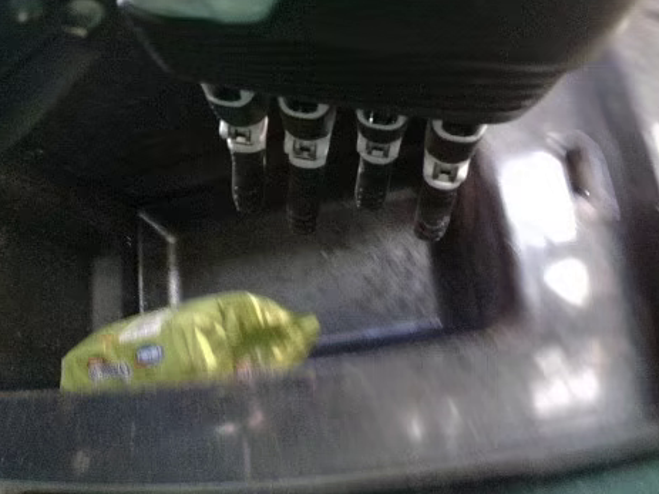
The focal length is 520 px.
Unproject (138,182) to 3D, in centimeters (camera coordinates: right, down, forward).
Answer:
(-16.0, -5.2, 41.8)

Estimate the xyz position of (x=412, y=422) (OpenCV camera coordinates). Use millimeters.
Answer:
(23, 48, 138)

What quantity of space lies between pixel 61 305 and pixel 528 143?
0.367 m

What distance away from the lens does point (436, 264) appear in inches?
16.67

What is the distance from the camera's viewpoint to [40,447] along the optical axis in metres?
0.166

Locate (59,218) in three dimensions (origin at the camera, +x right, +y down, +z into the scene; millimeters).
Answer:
(-214, -20, 378)

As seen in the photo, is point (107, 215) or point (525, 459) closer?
point (525, 459)

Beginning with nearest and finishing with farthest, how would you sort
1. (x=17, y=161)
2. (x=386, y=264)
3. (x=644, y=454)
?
(x=644, y=454) → (x=17, y=161) → (x=386, y=264)

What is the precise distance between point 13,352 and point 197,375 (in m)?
0.211

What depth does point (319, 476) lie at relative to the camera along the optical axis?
14.1 cm

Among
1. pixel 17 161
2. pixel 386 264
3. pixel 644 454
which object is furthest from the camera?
pixel 386 264

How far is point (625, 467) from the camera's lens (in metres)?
0.122

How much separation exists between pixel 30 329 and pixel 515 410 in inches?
13.45

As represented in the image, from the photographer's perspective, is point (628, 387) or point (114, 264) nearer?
point (628, 387)

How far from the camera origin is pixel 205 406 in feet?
0.505

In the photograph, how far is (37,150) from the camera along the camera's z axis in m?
0.341

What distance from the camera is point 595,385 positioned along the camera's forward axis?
0.415ft

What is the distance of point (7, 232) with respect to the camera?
32.9cm

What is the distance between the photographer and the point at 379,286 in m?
0.433

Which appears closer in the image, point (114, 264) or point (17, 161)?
point (17, 161)

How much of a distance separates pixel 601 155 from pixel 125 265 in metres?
0.421

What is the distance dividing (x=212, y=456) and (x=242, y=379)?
26 millimetres
